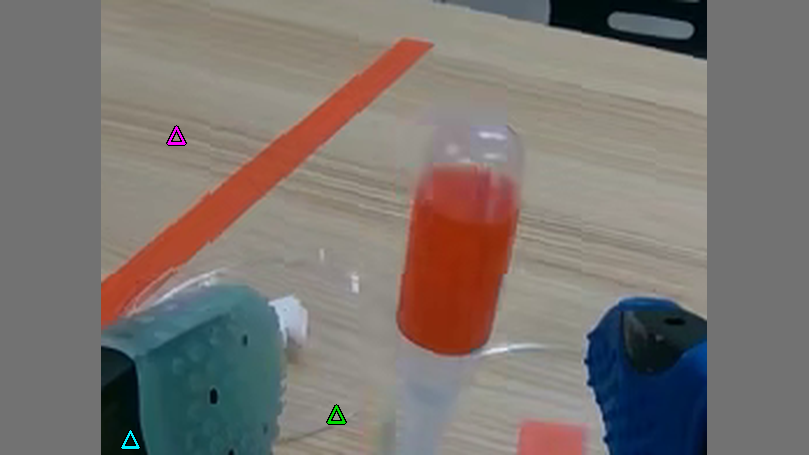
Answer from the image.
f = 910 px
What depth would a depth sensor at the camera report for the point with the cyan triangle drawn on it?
roughly 8.3 cm
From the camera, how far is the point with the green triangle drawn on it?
roughly 29.0 cm
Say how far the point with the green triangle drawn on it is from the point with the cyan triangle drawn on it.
roughly 21.1 cm
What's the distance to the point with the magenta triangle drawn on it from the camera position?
roughly 43.6 cm
